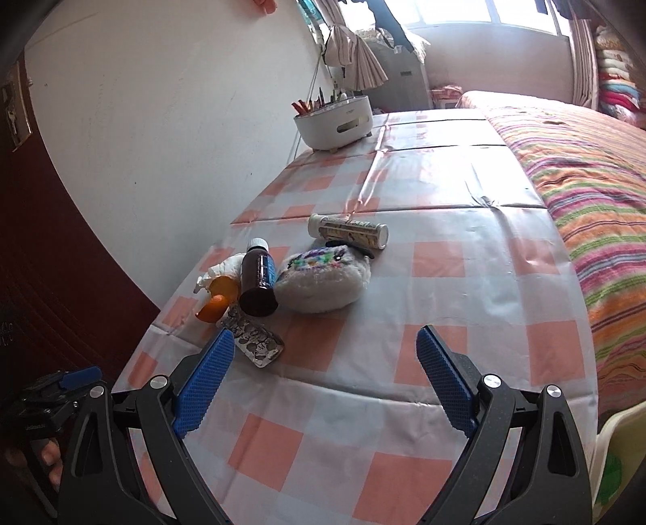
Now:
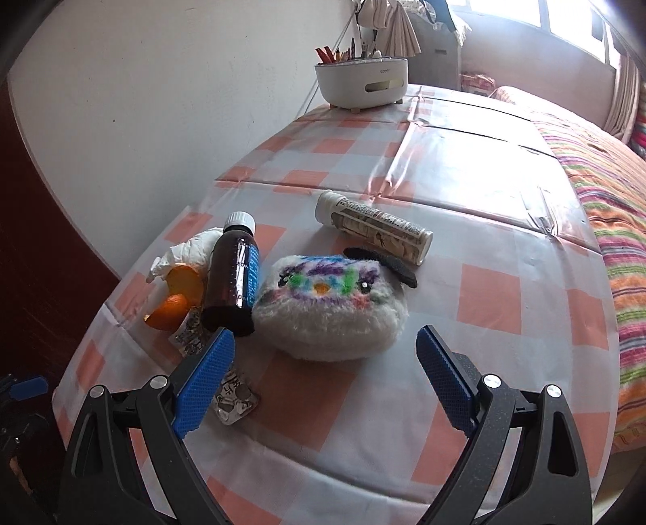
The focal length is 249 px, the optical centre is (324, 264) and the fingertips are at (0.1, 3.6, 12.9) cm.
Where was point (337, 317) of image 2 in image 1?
[322, 275]
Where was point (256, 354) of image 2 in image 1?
[280, 320]
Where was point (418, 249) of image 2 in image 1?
[376, 236]
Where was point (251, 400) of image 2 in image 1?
[278, 349]
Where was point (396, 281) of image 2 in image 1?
[359, 254]
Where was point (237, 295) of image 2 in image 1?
[262, 282]
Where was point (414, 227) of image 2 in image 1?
[372, 224]
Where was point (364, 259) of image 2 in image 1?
[337, 245]
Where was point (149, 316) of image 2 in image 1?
[199, 312]
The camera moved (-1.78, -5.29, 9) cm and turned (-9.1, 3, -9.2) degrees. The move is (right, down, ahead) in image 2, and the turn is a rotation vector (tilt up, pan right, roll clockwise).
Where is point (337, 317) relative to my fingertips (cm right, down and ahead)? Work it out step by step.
Match in image 1: (322, 275)
Lens distortion: small
Corrected for the turn = (322, 275) rotated by (9.1, -3, 9.2) degrees = (310, 234)
Parallax in y = 234 - 317 = -83 px
Pixels from centre = 234 - 264 = -30 px
Depth = (focal length * move down - pixels from centre * move ahead) / parallax = (249 * (-5.29) - (-30) * 9) / (-83) = (-1317.21 - (-270)) / (-83) = -1047.21 / (-83) = 12.6 cm
Right of the camera = (x - centre x) * depth / focal length = (337 - 324) * 12.6 / 249 = 0.7 cm
Down from the camera = (y - centre y) * depth / focal length = (317 - 264) * 12.6 / 249 = 2.7 cm
From the fingertips = (right, down, depth) - fingertips = (0.7, 2.7, 12.6) - (0.1, 3.6, 12.9) = (0.6, -0.9, -0.3) cm
Between the fingers? yes
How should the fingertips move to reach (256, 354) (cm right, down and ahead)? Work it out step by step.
Match in image 1: (280, 320)
Lens distortion: small
Corrected for the turn = (280, 320) rotated by (9.1, -3, 9.2) degrees = (262, 271)
Parallax in y = 271 - 354 = -83 px
Pixels from centre = 271 - 264 = 7 px
Depth = (focal length * move down - pixels from centre * move ahead) / parallax = (249 * (-5.29) - 7 * 9) / (-83) = (-1317.21 - 63) / (-83) = -1380.21 / (-83) = 16.6 cm
Right of the camera: about -4.9 cm
Down from the camera: about 6.5 cm
From the fingertips = (right, down, depth) - fingertips = (-4.9, 6.5, 16.6) - (0.1, 3.6, 12.9) = (-5.0, 2.9, 3.7) cm
Between the fingers? no
